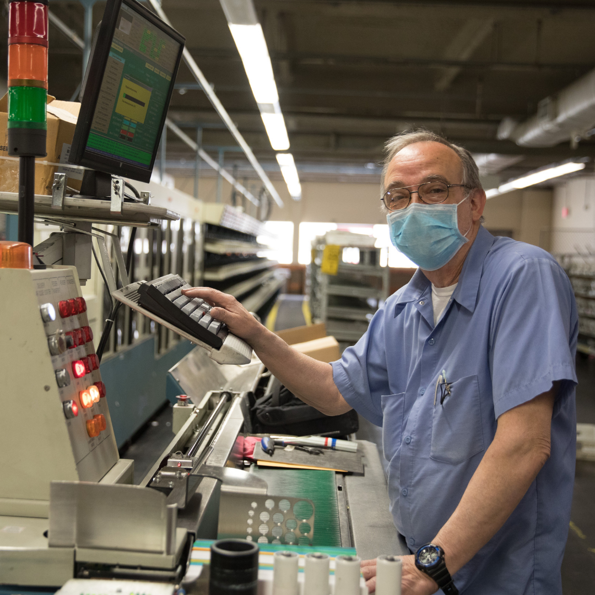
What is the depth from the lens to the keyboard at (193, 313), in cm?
118.3
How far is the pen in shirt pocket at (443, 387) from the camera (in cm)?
131.2
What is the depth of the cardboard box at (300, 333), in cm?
394.3
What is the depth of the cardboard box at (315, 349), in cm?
320.9
